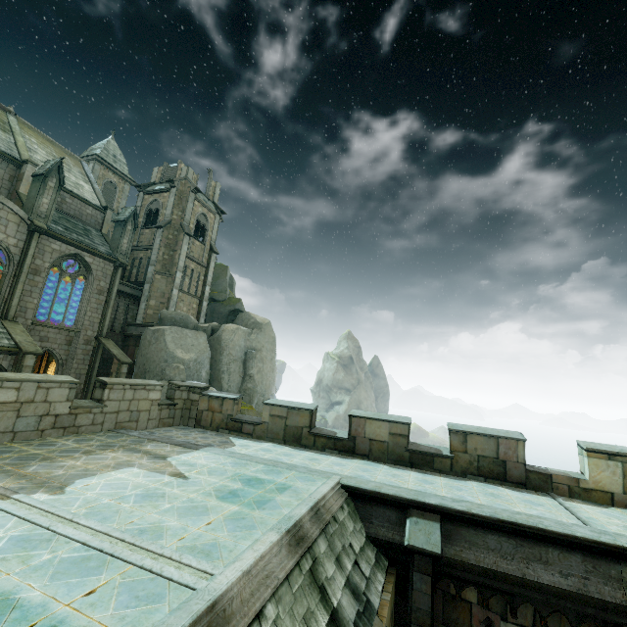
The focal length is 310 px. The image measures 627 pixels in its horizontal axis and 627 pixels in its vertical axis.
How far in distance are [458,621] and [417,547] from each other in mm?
1954

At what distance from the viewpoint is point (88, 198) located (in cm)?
2698

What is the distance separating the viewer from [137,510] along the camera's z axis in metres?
5.40

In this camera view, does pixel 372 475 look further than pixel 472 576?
Yes

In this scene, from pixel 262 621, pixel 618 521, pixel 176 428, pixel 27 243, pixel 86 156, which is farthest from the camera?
pixel 86 156

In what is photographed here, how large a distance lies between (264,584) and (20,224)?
2528 centimetres

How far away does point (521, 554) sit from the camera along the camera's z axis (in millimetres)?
6789

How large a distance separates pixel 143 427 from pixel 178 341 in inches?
532

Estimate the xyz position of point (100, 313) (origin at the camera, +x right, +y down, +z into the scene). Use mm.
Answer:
(-16727, -38, 24609)

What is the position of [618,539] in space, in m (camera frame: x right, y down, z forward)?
(6.22, 4.60, 6.39)

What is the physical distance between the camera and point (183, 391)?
1473 centimetres

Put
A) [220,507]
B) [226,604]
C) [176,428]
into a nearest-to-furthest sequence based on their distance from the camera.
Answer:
1. [226,604]
2. [220,507]
3. [176,428]

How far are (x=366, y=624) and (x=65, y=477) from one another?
21.3 feet

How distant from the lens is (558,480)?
9680 mm

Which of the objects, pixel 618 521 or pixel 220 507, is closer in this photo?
pixel 220 507

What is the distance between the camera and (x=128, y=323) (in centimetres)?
2702

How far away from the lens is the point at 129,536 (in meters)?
4.50

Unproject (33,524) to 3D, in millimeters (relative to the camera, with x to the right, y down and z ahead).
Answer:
(-4112, 3104, 4609)

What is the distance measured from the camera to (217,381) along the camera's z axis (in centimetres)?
2778

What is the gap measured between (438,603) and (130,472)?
25.1 ft

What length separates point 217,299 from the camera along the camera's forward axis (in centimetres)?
3553

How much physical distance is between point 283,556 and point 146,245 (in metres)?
30.7

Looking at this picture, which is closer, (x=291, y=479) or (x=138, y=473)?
(x=138, y=473)
